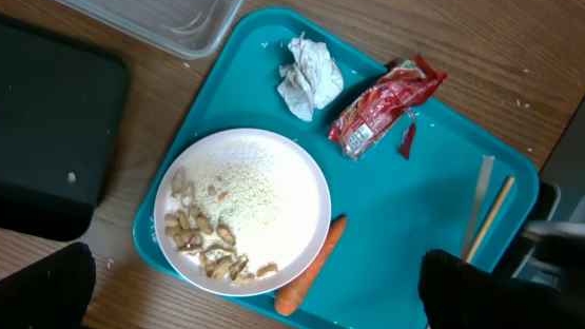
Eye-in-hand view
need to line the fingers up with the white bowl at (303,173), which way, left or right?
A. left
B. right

B

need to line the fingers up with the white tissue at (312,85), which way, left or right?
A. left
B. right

B

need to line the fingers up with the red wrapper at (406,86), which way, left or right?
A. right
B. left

A

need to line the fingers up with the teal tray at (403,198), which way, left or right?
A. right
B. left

A

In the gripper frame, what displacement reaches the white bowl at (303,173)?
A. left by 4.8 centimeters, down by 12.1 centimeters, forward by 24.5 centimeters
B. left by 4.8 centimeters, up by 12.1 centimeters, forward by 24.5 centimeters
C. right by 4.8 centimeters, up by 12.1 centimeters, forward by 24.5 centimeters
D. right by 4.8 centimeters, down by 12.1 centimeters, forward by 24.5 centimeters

D

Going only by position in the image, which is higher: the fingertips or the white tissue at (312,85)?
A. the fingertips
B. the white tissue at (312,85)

B

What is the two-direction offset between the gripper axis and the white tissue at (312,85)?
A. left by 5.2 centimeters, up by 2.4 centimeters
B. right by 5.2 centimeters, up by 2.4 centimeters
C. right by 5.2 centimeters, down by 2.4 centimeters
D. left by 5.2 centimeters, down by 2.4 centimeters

C

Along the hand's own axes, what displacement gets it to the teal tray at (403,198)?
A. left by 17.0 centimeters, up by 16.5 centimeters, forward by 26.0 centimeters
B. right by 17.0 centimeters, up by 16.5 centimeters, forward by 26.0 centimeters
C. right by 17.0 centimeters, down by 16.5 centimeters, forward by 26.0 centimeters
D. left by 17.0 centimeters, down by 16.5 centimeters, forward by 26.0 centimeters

C

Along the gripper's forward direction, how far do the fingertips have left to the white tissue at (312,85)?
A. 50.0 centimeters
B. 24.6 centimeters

B

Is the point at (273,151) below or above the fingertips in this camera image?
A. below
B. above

B

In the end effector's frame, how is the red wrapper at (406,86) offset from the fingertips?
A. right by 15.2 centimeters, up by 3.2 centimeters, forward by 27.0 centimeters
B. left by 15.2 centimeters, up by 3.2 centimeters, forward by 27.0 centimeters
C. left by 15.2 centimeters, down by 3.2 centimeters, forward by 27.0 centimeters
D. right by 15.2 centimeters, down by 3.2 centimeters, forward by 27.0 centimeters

D

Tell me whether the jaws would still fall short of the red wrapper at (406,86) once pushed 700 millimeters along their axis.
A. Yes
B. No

B

